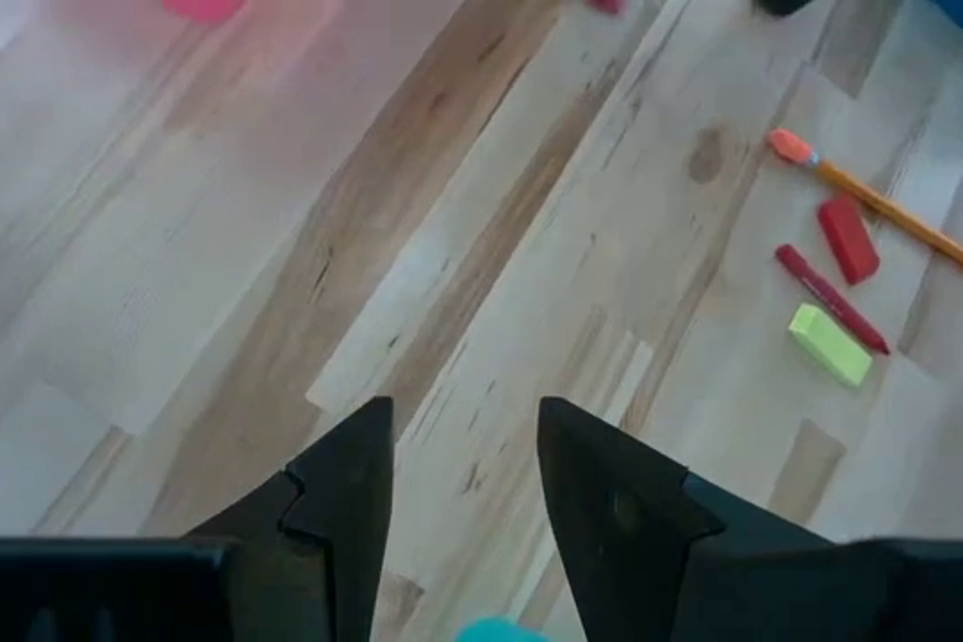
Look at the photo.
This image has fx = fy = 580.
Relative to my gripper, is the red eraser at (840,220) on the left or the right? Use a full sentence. Relative to the end effector, the red eraser at (840,220) falls on the right.
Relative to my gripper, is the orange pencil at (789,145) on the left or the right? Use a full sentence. Relative to the end effector, the orange pencil at (789,145) falls on the right.
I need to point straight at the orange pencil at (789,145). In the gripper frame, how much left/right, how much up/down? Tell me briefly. The gripper should go 19.3 cm right and 4.1 cm up.
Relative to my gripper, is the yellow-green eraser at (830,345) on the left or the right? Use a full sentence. Relative to the end effector, the yellow-green eraser at (830,345) falls on the right.
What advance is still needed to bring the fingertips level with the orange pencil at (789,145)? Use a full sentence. Only counting the approach direction, the orange pencil at (789,145) is forward of the fingertip plane by 23.9 cm.
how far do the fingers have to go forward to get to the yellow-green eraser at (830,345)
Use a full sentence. In the gripper's forward direction, the gap from the tips to the yellow-green eraser at (830,345) measures 19.4 cm.
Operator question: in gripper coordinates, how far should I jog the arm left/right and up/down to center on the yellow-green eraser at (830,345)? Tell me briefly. Move 21.1 cm right and 6.1 cm down.
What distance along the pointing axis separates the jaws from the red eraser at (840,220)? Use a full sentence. Looking down the gripper's axis, the fingertips are behind the red eraser at (840,220) by 22.9 cm.
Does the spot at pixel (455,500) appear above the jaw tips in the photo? No.
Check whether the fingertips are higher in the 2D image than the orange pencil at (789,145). No.
